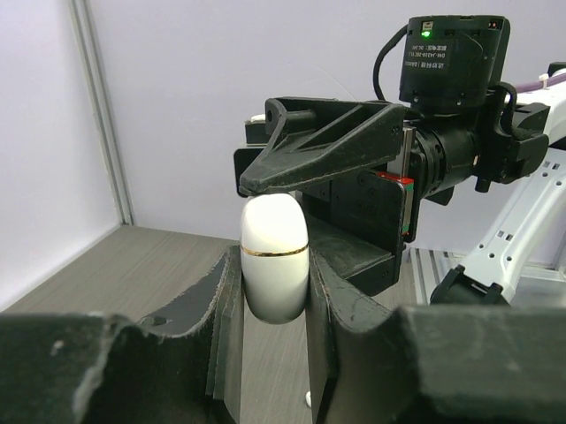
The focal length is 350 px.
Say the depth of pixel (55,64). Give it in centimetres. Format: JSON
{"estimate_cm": 68.4}

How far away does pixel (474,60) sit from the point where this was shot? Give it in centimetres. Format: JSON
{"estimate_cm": 20.5}

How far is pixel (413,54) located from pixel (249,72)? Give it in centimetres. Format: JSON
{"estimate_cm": 53.4}

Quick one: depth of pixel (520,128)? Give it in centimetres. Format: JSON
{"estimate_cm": 25.5}

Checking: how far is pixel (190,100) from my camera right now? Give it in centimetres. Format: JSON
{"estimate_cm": 75.2}

